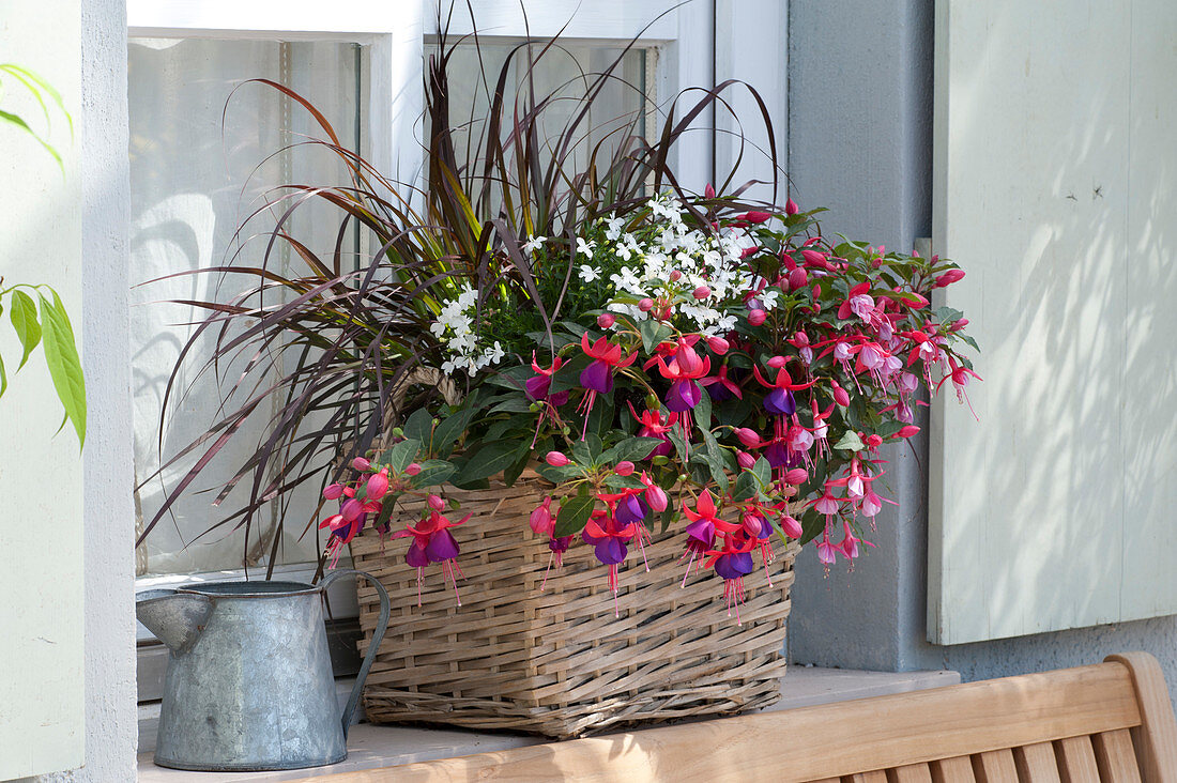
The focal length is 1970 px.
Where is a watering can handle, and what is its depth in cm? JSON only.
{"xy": [375, 639], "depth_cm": 174.4}
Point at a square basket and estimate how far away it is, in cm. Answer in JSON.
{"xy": [564, 630], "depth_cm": 170.4}
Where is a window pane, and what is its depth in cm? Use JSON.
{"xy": [199, 232], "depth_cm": 187.9}
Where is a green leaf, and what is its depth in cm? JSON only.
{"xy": [63, 363], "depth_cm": 127.8}
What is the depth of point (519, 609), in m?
1.71
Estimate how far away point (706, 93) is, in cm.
209.5
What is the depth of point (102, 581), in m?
1.50
